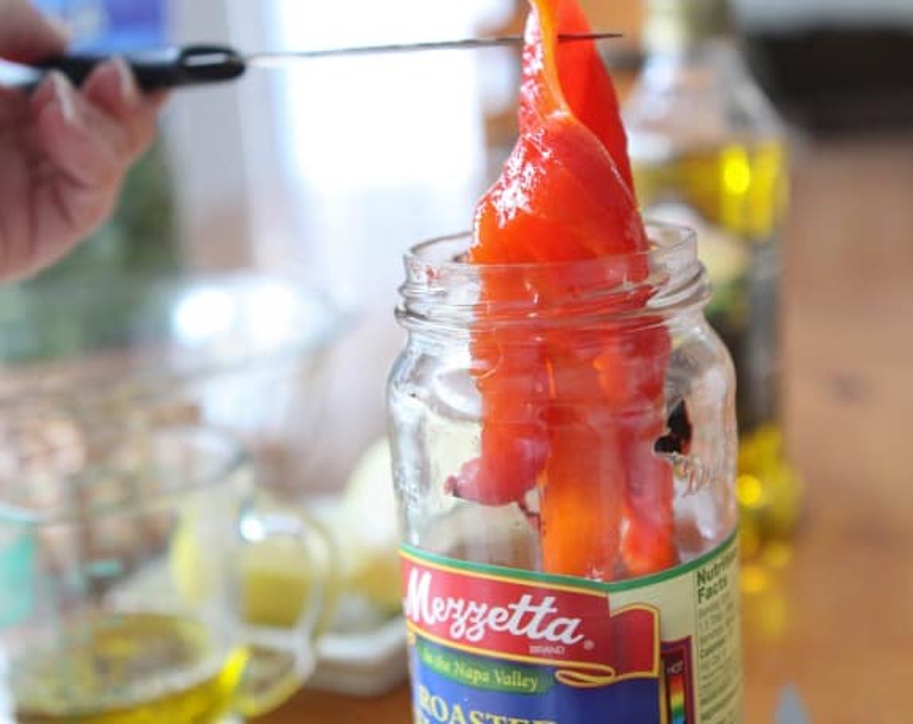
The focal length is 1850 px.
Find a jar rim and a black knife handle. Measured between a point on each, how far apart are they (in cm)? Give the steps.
Jar rim: at (553, 286), depth ~ 39.4 cm
Black knife handle: at (161, 65), depth ~ 46.6 cm
Gap in the image plane ~ 11.1 cm
Depth gap = 46.6 - 39.4 = 7.2 cm
Total distance = sqrt(gap in the image plane**2 + depth gap**2) = sqrt(11.1**2 + 7.2**2) = 13.2 cm
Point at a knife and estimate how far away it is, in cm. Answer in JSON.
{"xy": [237, 65], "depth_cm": 45.0}
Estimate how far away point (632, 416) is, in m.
0.406
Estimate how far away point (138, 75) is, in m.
0.471
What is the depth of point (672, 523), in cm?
41.7
